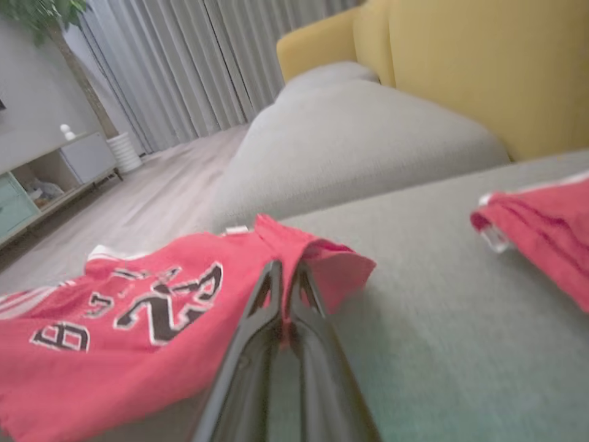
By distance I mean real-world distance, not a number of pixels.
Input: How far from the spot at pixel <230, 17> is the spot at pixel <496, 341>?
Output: Around 3.674 m.
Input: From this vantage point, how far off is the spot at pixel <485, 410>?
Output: Around 0.133 m.
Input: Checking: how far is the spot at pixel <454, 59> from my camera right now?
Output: Around 0.719 m.
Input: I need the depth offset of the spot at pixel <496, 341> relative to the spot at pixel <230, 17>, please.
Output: Around -2.938 m.
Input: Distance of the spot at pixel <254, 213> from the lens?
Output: Around 0.550 m.
